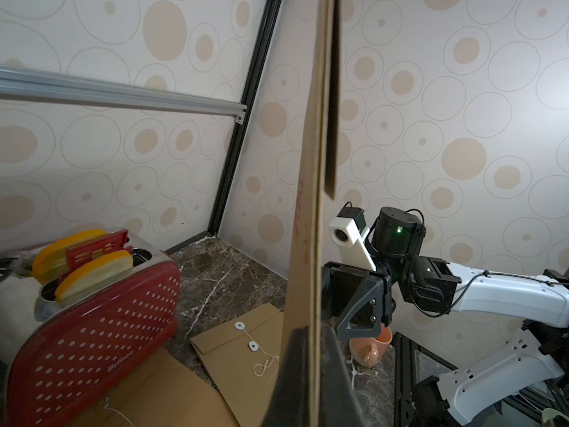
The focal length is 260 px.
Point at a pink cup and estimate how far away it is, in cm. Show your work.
Pixel: (367, 347)
Opposite edges: (352, 357), (392, 338)
Apparent span = sqrt((392 - 352)^2 + (357 - 338)^2) = 44 px
Actual span: about 11.1 cm
Depth = focal length * actual span / apparent span = 260 * 11.1 / 44 = 65.6 cm
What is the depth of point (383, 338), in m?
0.682
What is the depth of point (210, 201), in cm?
93.9
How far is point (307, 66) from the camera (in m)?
0.799
